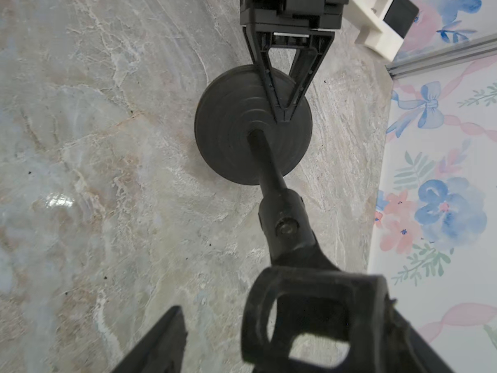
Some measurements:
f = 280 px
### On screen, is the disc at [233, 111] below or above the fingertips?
above

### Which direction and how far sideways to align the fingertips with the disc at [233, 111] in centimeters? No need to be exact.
left by 5

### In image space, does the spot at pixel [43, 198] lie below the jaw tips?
no

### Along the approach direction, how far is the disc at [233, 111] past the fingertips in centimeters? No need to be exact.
17

